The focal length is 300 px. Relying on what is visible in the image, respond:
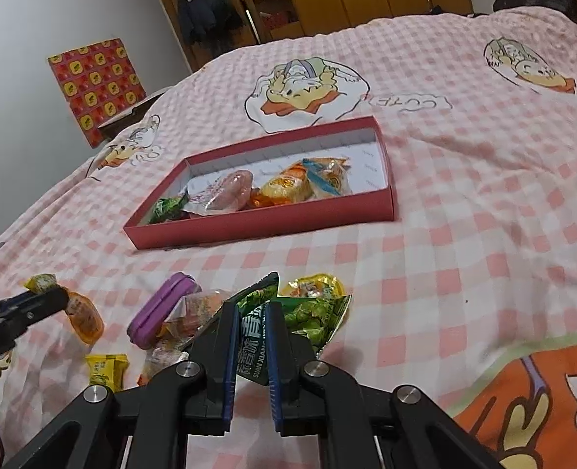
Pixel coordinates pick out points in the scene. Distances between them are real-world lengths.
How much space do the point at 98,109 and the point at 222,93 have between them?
178.3 cm

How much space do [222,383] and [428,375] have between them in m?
0.11

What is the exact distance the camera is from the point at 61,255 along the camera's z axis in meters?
0.35

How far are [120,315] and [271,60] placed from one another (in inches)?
28.49

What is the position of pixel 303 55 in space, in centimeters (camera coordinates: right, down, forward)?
(5.0, -45.9, 67.5)

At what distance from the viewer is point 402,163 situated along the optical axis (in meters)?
0.29

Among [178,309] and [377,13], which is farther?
[377,13]

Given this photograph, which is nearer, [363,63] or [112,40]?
[363,63]

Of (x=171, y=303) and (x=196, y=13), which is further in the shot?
(x=196, y=13)

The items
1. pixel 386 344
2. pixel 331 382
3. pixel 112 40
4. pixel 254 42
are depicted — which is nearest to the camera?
pixel 331 382

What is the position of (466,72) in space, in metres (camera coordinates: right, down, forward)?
(0.378, -0.328, 0.475)

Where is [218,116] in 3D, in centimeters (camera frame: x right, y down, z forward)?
(-14.9, -26.0, 61.1)

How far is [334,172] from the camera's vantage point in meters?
0.26

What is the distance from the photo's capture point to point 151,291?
228mm

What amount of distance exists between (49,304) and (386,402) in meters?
0.22

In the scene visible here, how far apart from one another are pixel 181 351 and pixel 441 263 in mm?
163

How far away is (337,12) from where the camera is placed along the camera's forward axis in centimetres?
204.2

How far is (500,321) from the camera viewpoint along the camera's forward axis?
126 millimetres

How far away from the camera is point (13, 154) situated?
3.735 ft

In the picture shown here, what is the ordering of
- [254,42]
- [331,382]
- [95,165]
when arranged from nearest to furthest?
[331,382] < [95,165] < [254,42]

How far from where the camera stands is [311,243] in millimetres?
222

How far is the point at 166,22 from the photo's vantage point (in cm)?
259.3

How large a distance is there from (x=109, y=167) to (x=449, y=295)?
2.554 feet
